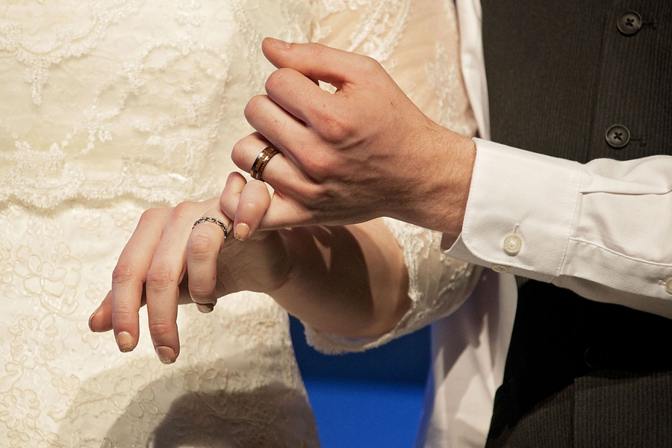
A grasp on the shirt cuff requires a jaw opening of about 3.1 inches.
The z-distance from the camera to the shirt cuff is 25.6 inches.
